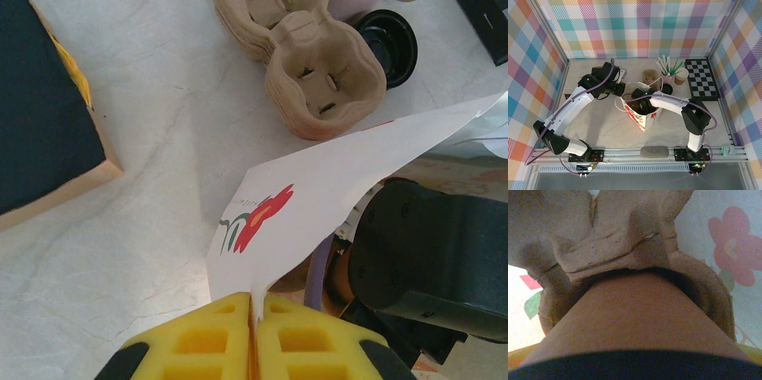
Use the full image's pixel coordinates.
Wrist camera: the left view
[request] What planar nudge makes the fingers point straight at the dark flat box seen at <41, 102>? Answer in a sentence.
[reply] Centering the claw on the dark flat box seen at <41, 102> means moving it 20.5 cm to the left and 1.7 cm up.
[request] After going 40 cm forward, am I still short of the dark flat box seen at <41, 102>?
[reply] no
